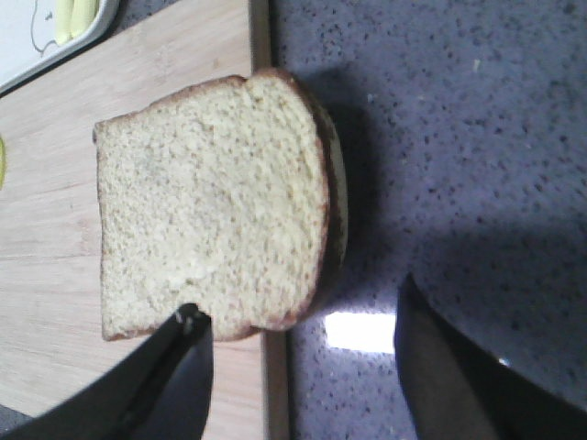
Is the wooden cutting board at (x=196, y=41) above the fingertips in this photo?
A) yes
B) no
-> A
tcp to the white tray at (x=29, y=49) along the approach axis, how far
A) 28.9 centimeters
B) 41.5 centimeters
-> A
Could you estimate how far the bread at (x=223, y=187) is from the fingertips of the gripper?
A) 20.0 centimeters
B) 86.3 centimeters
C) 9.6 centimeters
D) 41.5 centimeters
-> C
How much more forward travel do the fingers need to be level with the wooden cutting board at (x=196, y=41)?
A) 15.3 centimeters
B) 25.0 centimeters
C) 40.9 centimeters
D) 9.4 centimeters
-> A
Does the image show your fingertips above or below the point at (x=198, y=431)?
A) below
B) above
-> B
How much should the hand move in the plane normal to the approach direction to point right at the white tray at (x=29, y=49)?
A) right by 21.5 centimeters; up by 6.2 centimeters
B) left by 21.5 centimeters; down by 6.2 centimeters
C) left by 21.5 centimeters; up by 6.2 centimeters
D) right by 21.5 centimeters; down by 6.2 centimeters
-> C
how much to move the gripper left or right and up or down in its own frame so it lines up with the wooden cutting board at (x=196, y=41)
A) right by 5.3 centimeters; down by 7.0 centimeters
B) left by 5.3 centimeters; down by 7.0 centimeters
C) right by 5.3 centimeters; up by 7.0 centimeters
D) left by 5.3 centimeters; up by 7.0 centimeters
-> D
